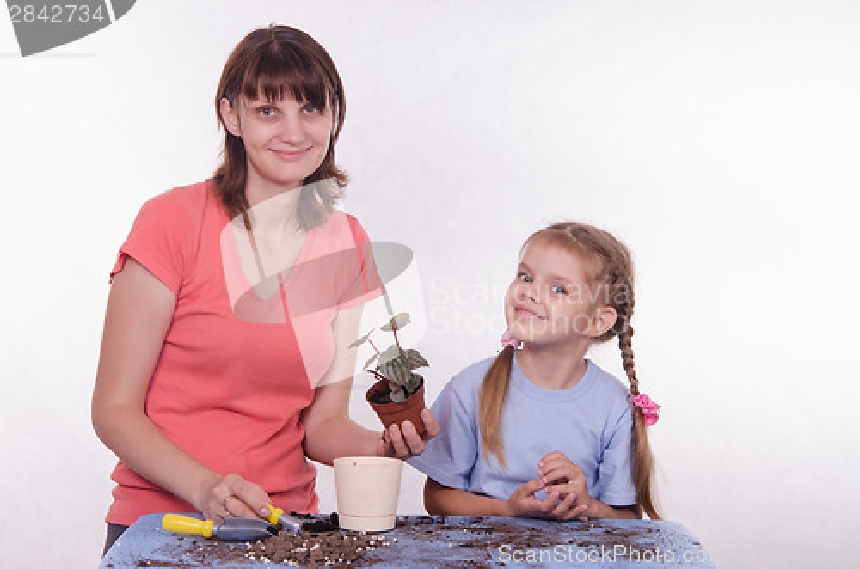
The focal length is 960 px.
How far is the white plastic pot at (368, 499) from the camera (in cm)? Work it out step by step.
Endpoints: (368, 456), (368, 532)
True size: about 12.3 cm
Apparent size = 532 - 456 = 76 px
Distance from the camera = focal length * true size / apparent size = 960 * 12.3 / 76 = 155.4 cm
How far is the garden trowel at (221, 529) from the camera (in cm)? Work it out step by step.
Endpoints: (161, 524), (276, 532)
True size: about 17.8 cm
Apparent size = sqrt((276 - 161)^2 + (532 - 524)^2) = 115 px
Distance from the camera = focal length * true size / apparent size = 960 * 17.8 / 115 = 148.6 cm
